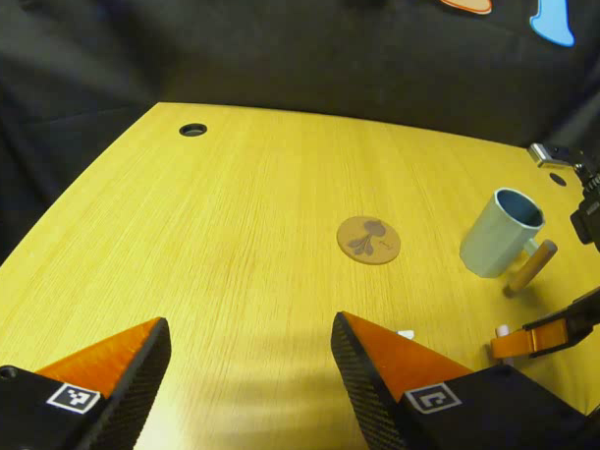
Operator: What's the distance to the spot at (x=334, y=152) from the camera position?
Robot: 53.7 centimetres
Operator: Is the spot at (x=458, y=132) more than 130 centimetres from where the picture was taken?
Robot: no
Operator: So which is further, the spot at (x=146, y=336) or the spot at (x=77, y=55)?
Robot: the spot at (x=77, y=55)
Operator: What is the depth value of the spot at (x=474, y=246)?
Robot: 34.8 centimetres
Operator: Work out which of the spot at (x=220, y=351) and the spot at (x=390, y=72) is closer to the camera.
Robot: the spot at (x=220, y=351)
Operator: what's the real distance the spot at (x=458, y=132) to the spot at (x=146, y=336)
Robot: 76.8 centimetres
